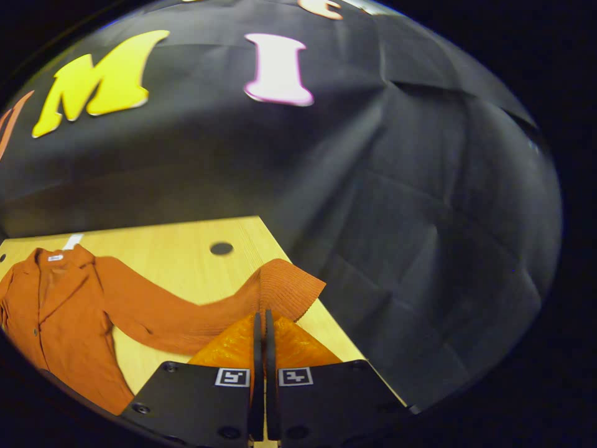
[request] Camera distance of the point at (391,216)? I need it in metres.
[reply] about 0.649 m
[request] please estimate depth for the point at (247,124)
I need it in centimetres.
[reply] about 42.9 cm
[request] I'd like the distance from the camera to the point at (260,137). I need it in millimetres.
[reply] about 470 mm
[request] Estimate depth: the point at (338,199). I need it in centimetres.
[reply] about 72.6 cm
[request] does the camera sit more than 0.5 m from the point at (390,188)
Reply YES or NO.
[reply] YES
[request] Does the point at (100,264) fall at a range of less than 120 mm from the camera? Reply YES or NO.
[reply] NO
